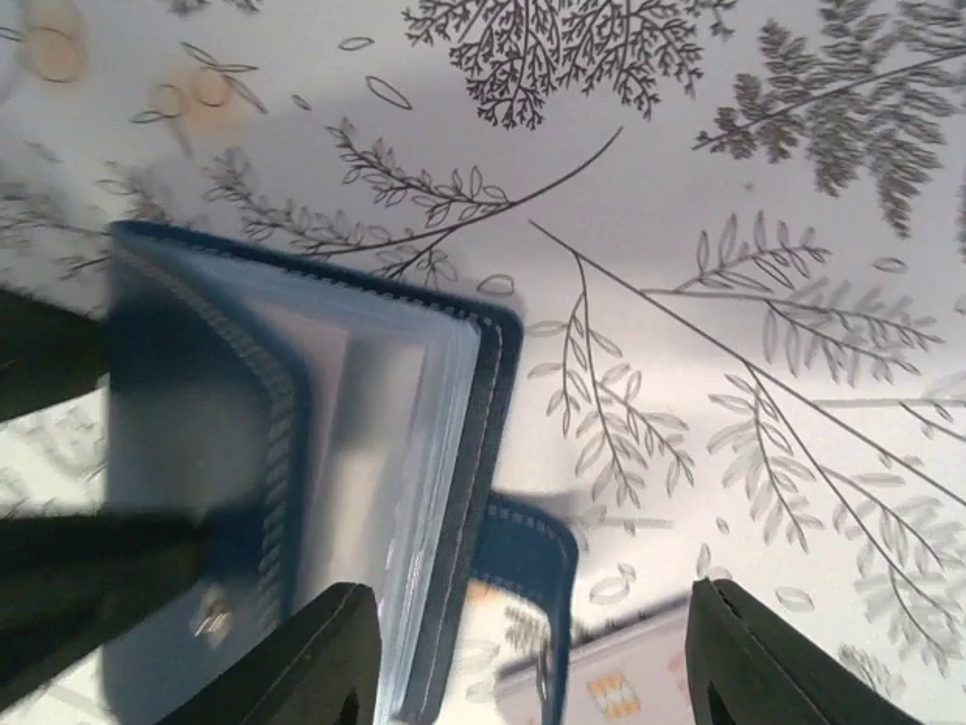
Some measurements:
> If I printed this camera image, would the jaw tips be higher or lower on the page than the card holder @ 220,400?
lower
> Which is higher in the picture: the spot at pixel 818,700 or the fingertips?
the fingertips
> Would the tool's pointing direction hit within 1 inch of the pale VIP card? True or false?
false
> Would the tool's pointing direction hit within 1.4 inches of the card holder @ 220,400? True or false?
false
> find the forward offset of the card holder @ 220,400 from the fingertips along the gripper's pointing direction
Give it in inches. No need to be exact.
about 1 inch
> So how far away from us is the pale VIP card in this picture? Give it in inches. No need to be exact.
about 6 inches
